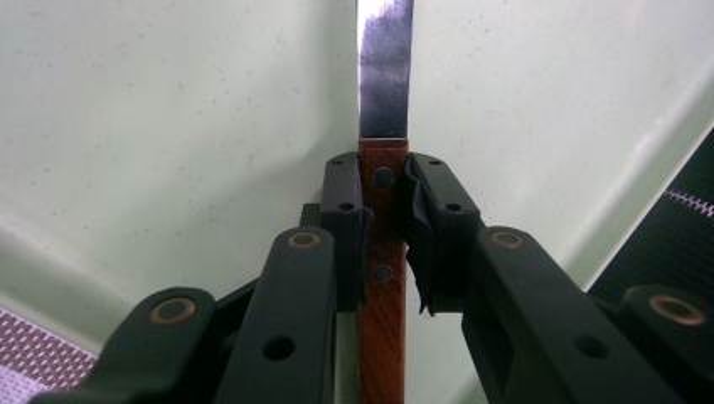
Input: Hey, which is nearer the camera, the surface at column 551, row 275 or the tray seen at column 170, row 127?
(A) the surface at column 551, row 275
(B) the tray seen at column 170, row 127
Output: A
